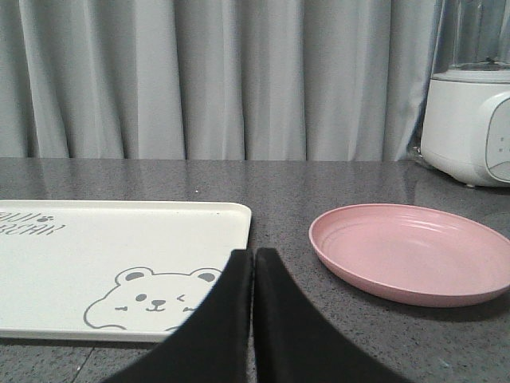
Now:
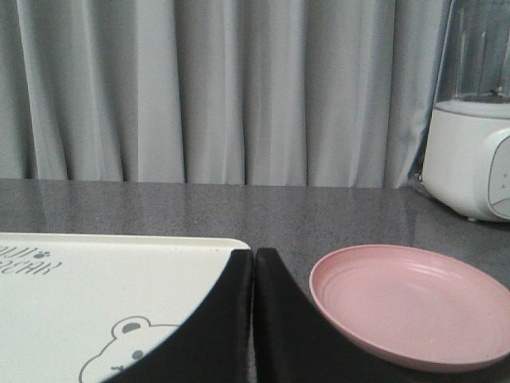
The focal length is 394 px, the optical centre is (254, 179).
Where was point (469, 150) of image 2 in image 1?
[467, 115]
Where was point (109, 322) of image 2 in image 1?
[112, 272]
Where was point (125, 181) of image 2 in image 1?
[126, 158]
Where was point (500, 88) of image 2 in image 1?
[496, 58]
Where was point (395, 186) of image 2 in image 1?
[394, 159]
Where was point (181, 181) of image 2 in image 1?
[181, 157]
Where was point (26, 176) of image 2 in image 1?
[28, 154]
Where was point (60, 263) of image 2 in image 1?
[63, 226]
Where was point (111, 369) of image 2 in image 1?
[116, 309]
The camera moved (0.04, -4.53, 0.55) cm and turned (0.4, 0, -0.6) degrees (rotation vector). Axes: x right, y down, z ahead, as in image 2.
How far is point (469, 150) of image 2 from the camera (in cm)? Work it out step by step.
Same point in image 1: (467, 115)
Lens distortion: small
Without the rotation = (467, 115) rotated by (-0.4, 0, 0.6) degrees = (467, 120)
Disparity in y = 120 − 150 = -30 px
Pixels from centre = 120 − 179 = -59 px
Depth = (focal length × move down − pixels from centre × move ahead) / disparity = (394 × (-4.53) − (-59) × 0.55) / (-30) = (-1784.82 − (-32.45)) / (-30) = -1752.37 / (-30) = 58.4 cm
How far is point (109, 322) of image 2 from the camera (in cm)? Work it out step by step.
Same point in image 1: (112, 272)
Lens distortion: small
Without the rotation = (112, 272) rotated by (-0.4, 0, 0.6) degrees = (111, 273)
Disparity in y = 273 − 322 = -49 px
Pixels from centre = 273 − 179 = 94 px
Depth = (focal length × move down − pixels from centre × move ahead) / disparity = (394 × (-4.53) − 94 × 0.55) / (-49) = (-1784.82 − 51.7) / (-49) = -1836.52 / (-49) = 37.5 cm
